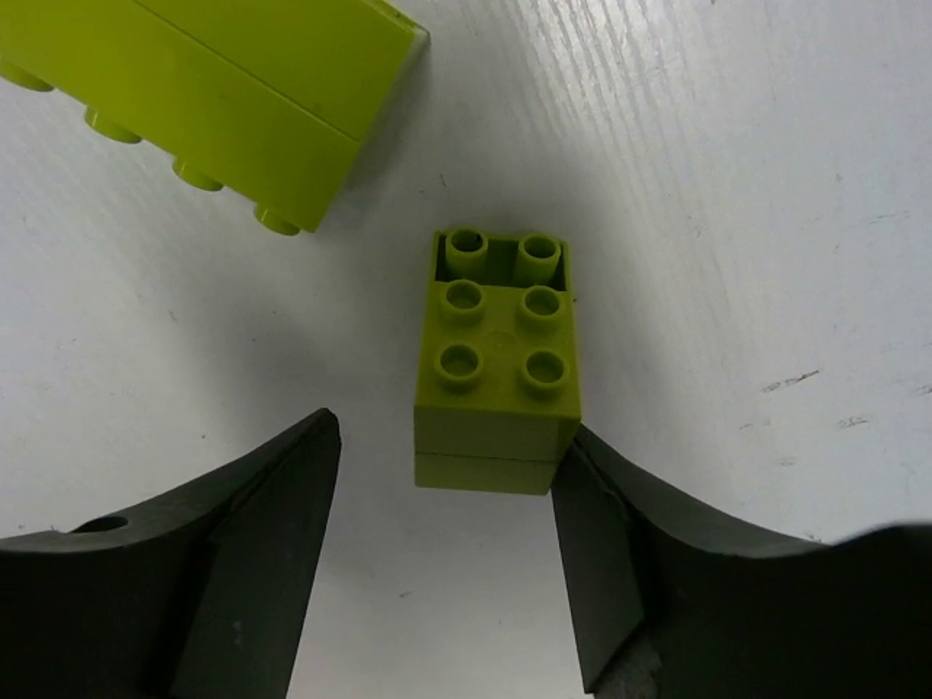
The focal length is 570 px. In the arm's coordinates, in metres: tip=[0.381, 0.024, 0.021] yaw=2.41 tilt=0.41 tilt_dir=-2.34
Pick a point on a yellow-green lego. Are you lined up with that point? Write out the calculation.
Yellow-green lego: at (497, 407)
Going straight down, the gripper lands at: (442, 421)
Gap right in the image: about 0.012 m
Gap up in the image: about 0.026 m
Image right, in the arm's axes = (cos(yaw), sin(yaw)) = (cos(2.41), sin(2.41)) = (-0.744, 0.668)
Image up, in the arm's axes = (-sin(yaw), cos(yaw)) = (-0.668, -0.744)
Move = gap right * image right + gap up * image up = 0.012 * (-0.744, 0.668) + 0.026 * (-0.668, -0.744) = (-0.026, -0.011) m
Target = tip + move = (0.381, 0.024) + (-0.026, -0.011) = (0.355, 0.013) m
Length of the move = sqrt((-0.026)^2 + (-0.011)^2) = 0.028 m
Lined up (within 0.02 m)? 0.028 >= 0.02, so no
